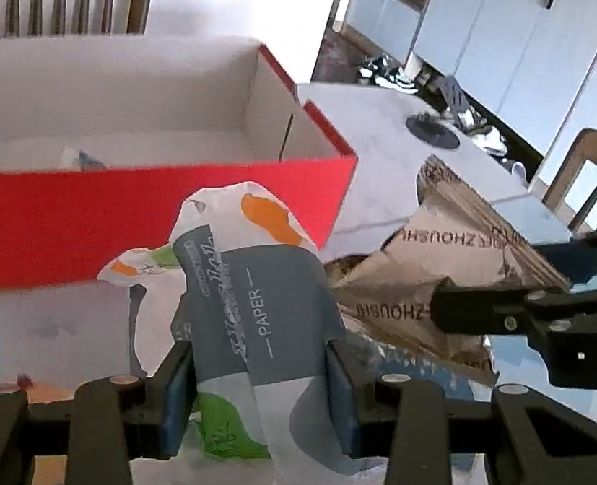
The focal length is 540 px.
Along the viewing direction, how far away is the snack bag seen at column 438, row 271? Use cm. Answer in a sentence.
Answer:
Looking through the camera, the snack bag seen at column 438, row 271 is about 21.9 centimeters away.
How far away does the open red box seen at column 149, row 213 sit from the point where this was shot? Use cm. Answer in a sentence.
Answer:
In this image, the depth of the open red box seen at column 149, row 213 is roughly 35.7 centimeters.
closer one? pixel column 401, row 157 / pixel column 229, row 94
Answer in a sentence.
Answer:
In the depth comparison of pixel column 401, row 157 and pixel column 229, row 94, the closer one is pixel column 229, row 94.
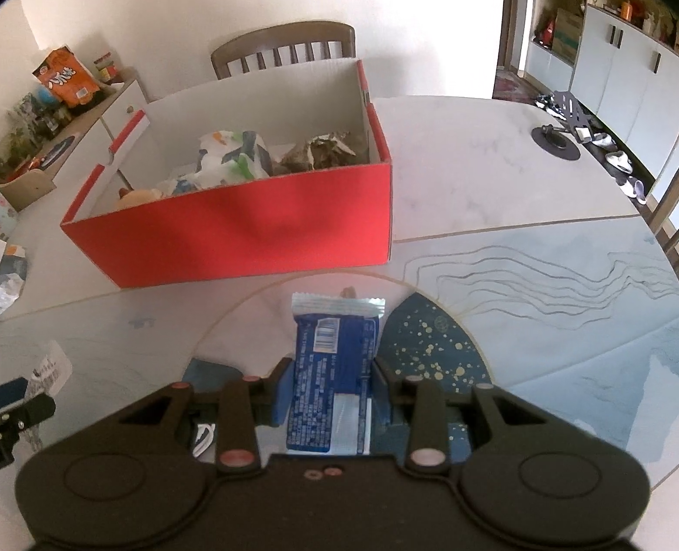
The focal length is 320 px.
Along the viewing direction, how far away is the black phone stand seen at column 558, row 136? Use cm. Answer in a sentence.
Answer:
Looking through the camera, the black phone stand seen at column 558, row 136 is about 36.7 centimeters away.
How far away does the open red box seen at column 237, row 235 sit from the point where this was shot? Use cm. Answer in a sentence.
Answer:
In this image, the depth of the open red box seen at column 237, row 235 is roughly 23.0 centimeters.
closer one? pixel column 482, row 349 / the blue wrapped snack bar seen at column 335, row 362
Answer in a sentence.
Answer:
In the depth comparison of pixel column 482, row 349 and the blue wrapped snack bar seen at column 335, row 362, the closer one is the blue wrapped snack bar seen at column 335, row 362.
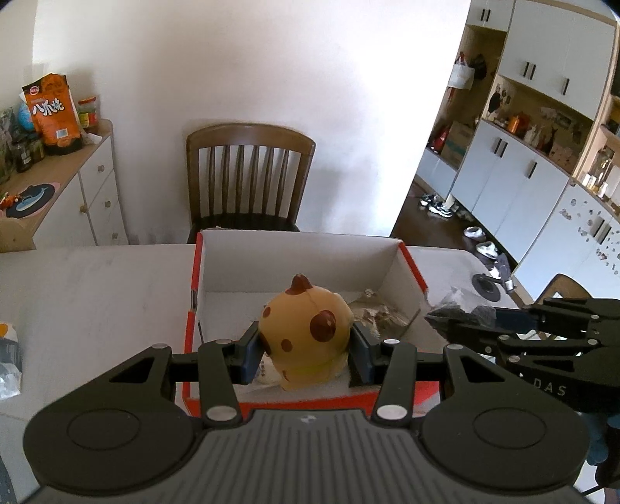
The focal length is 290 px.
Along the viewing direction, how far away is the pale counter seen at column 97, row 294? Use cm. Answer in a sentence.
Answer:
Looking through the camera, the pale counter seen at column 97, row 294 is about 34.5 centimeters away.
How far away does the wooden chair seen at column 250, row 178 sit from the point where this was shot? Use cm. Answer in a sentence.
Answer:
In this image, the depth of the wooden chair seen at column 250, row 178 is roughly 105.7 centimeters.
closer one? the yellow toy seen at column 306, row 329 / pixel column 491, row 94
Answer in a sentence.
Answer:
In the depth comparison of the yellow toy seen at column 306, row 329 and pixel column 491, row 94, the closer one is the yellow toy seen at column 306, row 329.
